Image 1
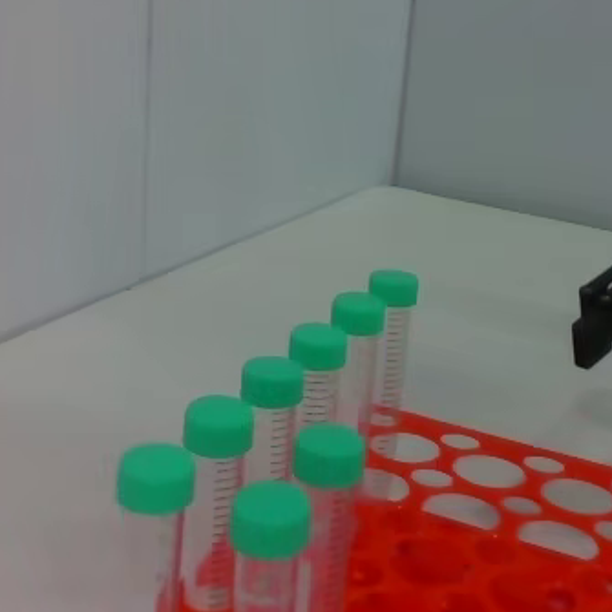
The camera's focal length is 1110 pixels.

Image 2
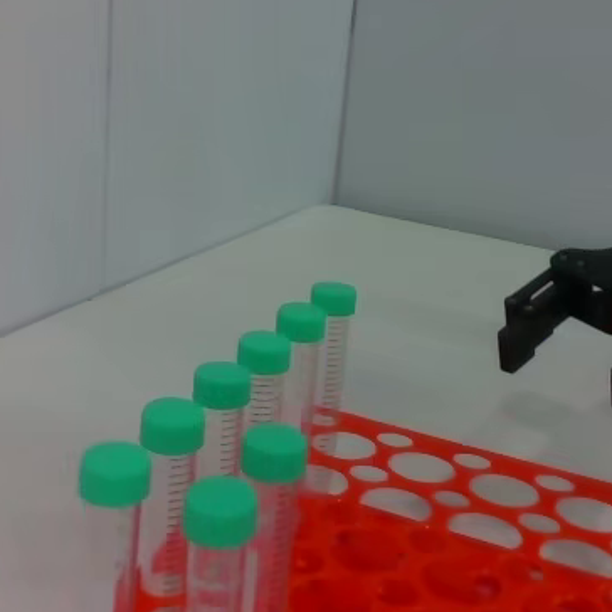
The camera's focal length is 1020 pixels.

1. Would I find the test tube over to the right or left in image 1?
left
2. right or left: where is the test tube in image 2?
left
